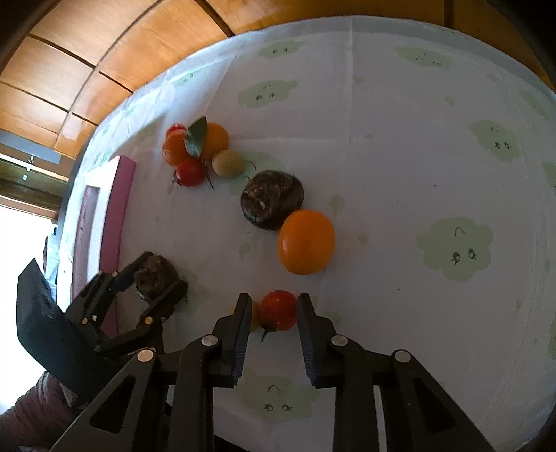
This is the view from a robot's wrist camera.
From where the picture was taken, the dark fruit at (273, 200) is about 0.135 meters away.
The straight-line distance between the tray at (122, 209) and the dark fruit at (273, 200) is 0.231 meters.
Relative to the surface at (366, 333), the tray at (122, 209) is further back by 0.117 meters.
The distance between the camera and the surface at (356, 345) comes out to 0.071 meters.
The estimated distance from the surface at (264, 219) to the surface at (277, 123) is 0.098 meters.
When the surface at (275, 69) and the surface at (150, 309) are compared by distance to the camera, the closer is the surface at (150, 309).
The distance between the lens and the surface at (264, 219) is 0.139 meters.
